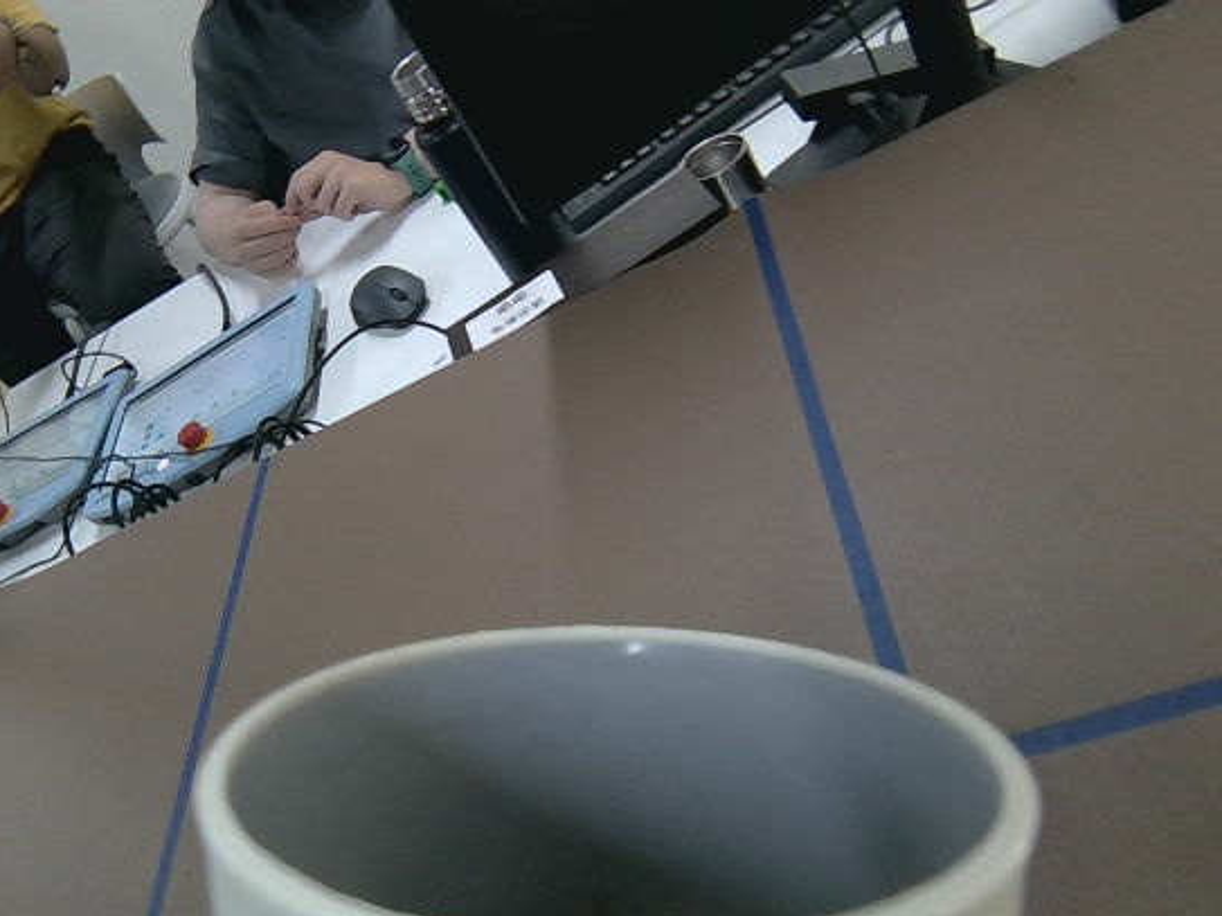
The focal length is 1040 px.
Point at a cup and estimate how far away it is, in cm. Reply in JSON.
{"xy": [559, 854], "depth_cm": 15.2}
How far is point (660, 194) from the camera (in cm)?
79.3
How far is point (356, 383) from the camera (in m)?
1.018
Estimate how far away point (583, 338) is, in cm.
66.7
